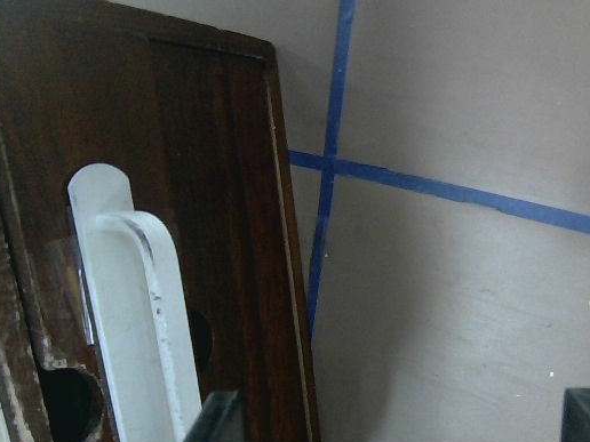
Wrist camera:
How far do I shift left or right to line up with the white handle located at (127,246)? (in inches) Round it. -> It comes to 4 in to the left.
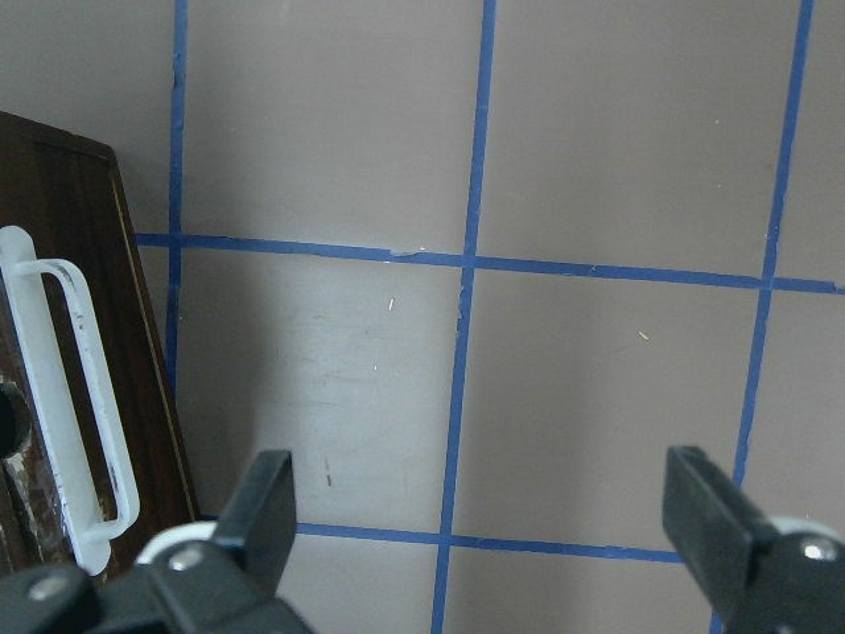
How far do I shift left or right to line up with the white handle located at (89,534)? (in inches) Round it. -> It comes to 8 in to the left.
